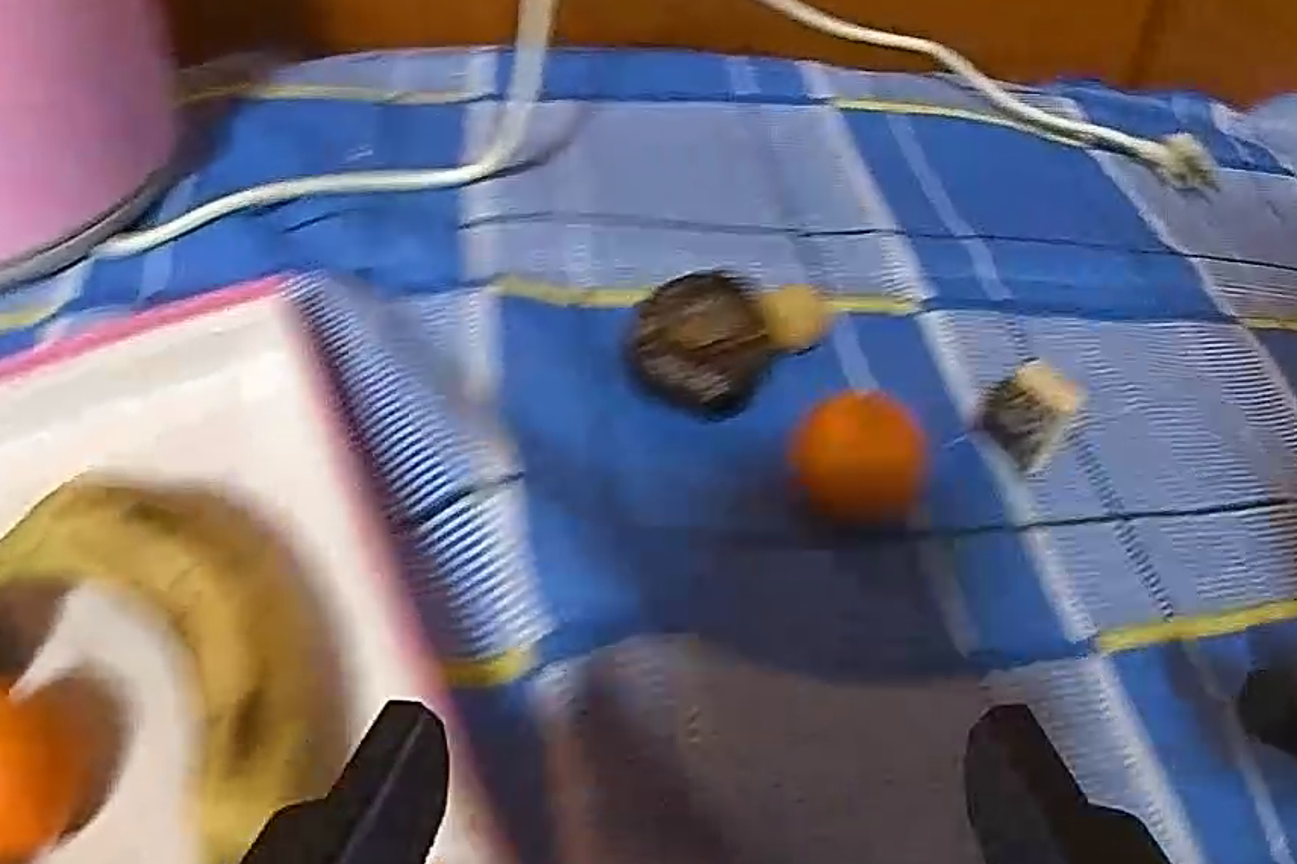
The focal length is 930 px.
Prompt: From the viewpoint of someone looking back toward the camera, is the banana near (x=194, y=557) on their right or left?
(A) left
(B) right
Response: (B) right

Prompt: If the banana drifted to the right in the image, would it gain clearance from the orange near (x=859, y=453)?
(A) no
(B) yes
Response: (A) no

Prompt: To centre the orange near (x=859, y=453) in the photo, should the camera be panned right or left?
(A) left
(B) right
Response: (B) right

